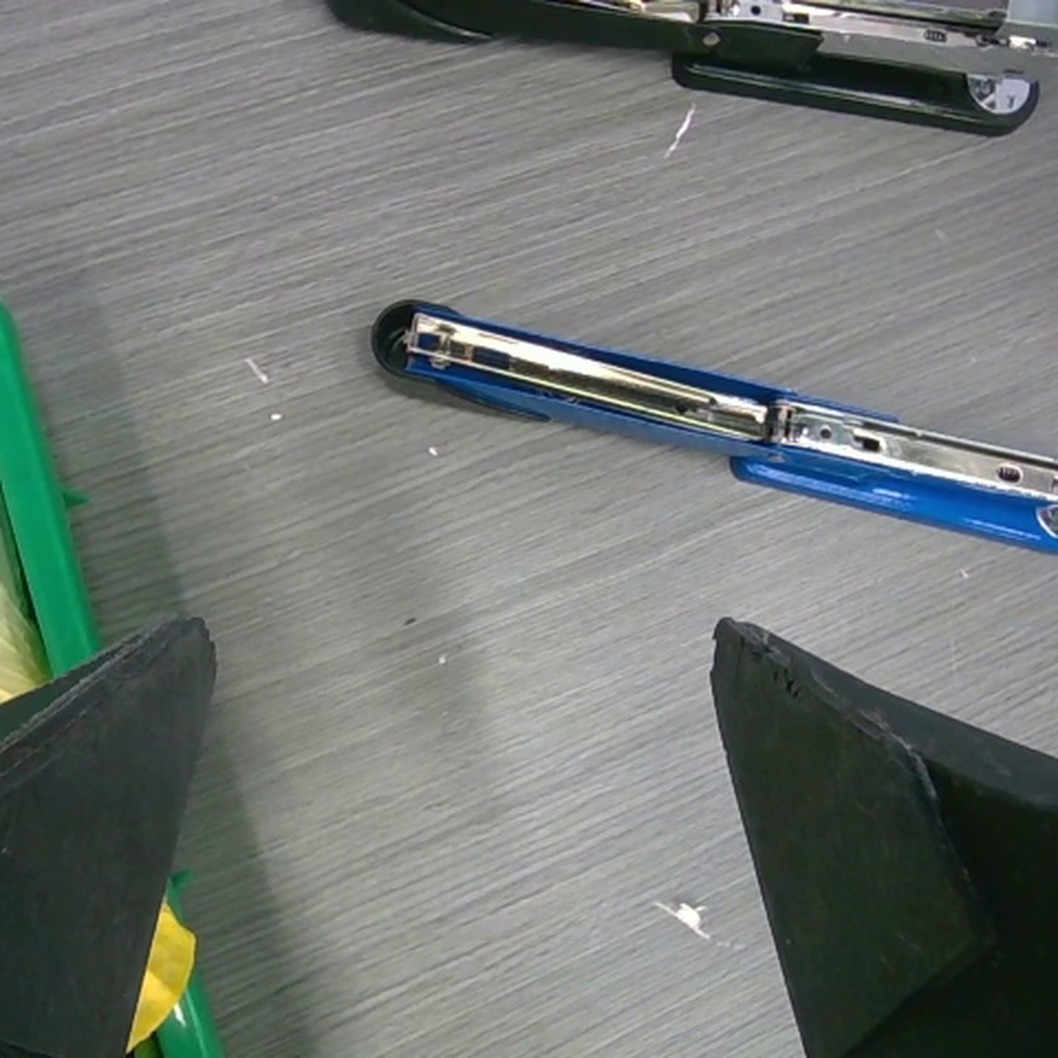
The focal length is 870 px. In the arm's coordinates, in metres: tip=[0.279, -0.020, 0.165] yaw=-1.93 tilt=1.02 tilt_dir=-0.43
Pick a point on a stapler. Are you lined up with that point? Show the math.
Stapler: at (948, 65)
Going straight down, the gripper lands at: (412, 646)
Gap right in the image ~ 0.197 m
Gap up in the image ~ 0.217 m
Image right, in the arm's axes = (cos(yaw), sin(yaw)) = (cos(-1.93), sin(-1.93)) = (-0.352, -0.936)
Image up, in the arm's axes = (-sin(yaw), cos(yaw)) = (0.936, -0.352)
Move = gap right * image right + gap up * image up = 0.197 * (-0.352, -0.936) + 0.217 * (0.936, -0.352) = (0.134, -0.261) m
Target = tip + move = (0.279, -0.020) + (0.134, -0.261) = (0.413, -0.281) m
Distance to move = sqrt(0.134**2 + (-0.261)**2) = 0.293 m
Lined up (within 0.02 m)? 0.293 >= 0.02, so no
